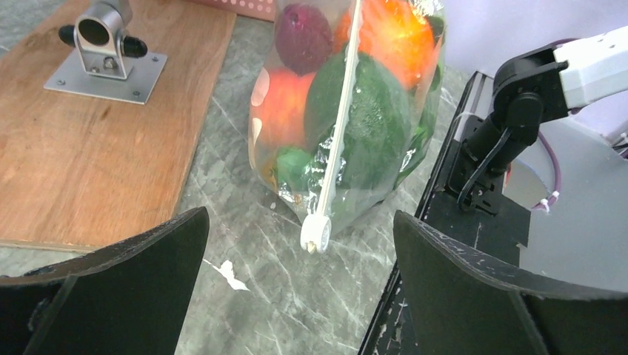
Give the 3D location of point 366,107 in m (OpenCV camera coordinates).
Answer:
(0.030, -0.040, 0.180)

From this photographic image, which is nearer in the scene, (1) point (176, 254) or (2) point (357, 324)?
(1) point (176, 254)

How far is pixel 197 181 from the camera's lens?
32.0cm

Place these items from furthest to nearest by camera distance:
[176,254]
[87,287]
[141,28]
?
[141,28] > [176,254] > [87,287]

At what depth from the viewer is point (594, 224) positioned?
1.409 feet

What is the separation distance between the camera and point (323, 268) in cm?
29.5

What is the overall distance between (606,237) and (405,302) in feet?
1.086

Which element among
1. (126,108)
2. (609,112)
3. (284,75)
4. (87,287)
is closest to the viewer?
(87,287)

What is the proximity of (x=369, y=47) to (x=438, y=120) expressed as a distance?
35.0 centimetres

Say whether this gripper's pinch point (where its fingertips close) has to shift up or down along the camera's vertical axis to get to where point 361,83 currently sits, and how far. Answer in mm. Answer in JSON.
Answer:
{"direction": "up", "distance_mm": 72}

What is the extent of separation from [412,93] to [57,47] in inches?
16.26

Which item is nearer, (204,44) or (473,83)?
(204,44)

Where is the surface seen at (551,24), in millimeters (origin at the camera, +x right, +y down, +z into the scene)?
(418, -272, 555)

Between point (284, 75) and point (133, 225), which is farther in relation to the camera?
point (133, 225)

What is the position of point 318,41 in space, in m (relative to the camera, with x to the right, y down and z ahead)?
(0.003, -0.087, 0.200)

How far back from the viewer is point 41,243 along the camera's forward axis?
0.239m

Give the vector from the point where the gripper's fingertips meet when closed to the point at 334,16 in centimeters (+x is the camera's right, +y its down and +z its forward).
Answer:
(1.9, -11.8, 4.6)

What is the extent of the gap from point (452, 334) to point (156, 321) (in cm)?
8.9

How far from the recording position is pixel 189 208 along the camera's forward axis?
29.9cm

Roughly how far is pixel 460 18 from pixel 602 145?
0.354 meters

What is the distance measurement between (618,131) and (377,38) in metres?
0.658

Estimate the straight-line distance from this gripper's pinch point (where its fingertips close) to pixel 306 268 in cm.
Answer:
15.5

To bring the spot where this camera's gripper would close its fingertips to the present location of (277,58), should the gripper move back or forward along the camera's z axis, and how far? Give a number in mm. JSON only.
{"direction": "forward", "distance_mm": 73}

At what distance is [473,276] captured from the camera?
0.247ft

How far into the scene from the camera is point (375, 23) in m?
0.198

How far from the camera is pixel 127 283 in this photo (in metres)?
0.085

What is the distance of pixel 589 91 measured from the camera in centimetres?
32.2
